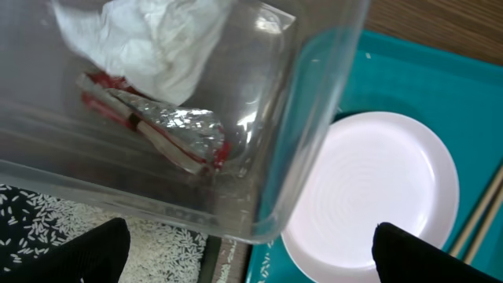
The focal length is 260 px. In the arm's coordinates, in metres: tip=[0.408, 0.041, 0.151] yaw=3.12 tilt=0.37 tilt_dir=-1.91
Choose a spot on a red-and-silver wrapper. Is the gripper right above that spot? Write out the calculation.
Red-and-silver wrapper: pixel (174, 129)
Where the gripper would land: (231, 160)
Error right in the image ≈ -0.050 m
Error up in the image ≈ 0.031 m
Image right, in the arm's axes = (cos(yaw), sin(yaw)) = (cos(3.12), sin(3.12)) = (-1.000, 0.022)
Image up, in the arm's axes = (-sin(yaw), cos(yaw)) = (-0.022, -1.000)
Move = error right · image right + error up · image up = -0.050 · (-1.000, 0.022) + 0.031 · (-0.022, -1.000) = (0.049, -0.032) m
Goal = tip + move = (0.408, 0.041) + (0.049, -0.032) = (0.457, 0.009) m
Distance to move = √(0.049² + (-0.032)²) = 0.059 m
Lined up (within 0.02 m)? 0.059 ≥ 0.02, so no
